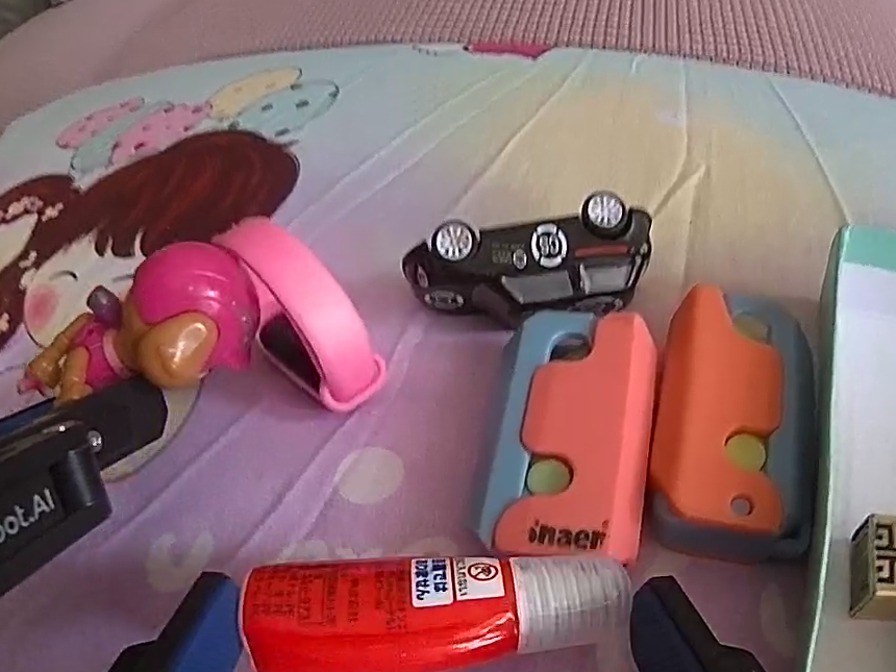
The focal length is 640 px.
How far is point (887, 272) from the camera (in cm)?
15.0
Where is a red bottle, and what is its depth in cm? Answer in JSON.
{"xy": [357, 618], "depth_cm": 11.2}
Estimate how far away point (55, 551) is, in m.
0.090
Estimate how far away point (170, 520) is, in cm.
18.0
